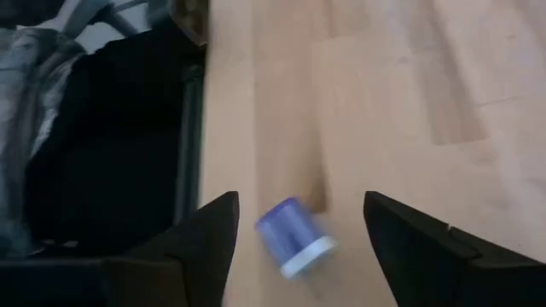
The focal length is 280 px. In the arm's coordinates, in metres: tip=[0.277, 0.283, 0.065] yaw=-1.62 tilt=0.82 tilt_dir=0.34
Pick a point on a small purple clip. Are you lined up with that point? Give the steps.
Small purple clip: pixel (293, 236)
Going straight down, the gripper lands at: (336, 225)
Offset right in the picture ≈ -0.019 m
Offset up in the picture ≈ -0.009 m
Picture right, in the arm's axes = (cos(yaw), sin(yaw)) = (cos(-1.62), sin(-1.62)) = (-0.049, -0.999)
Picture up, in the arm's axes = (-sin(yaw), cos(yaw)) = (0.999, -0.049)
Move = offset right * picture right + offset up * picture up = -0.019 * (-0.049, -0.999) + (-0.009) * (0.999, -0.049) = (-0.008, 0.019) m
Goal = tip + move = (0.277, 0.283) + (-0.008, 0.019) = (0.269, 0.302) m
Length of the move = sqrt((-0.008)^2 + 0.019^2) = 0.021 m
Lined up (within 0.02 m)? 0.021 >= 0.02, so no
